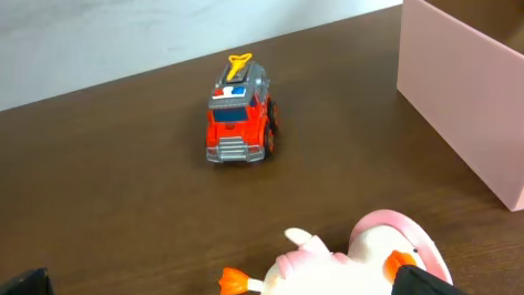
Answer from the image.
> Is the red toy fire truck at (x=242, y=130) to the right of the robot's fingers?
yes
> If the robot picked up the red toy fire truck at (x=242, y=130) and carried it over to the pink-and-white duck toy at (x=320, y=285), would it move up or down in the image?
down
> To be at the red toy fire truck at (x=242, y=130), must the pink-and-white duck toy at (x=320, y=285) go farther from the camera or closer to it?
farther
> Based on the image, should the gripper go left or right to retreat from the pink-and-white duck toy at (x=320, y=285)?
left
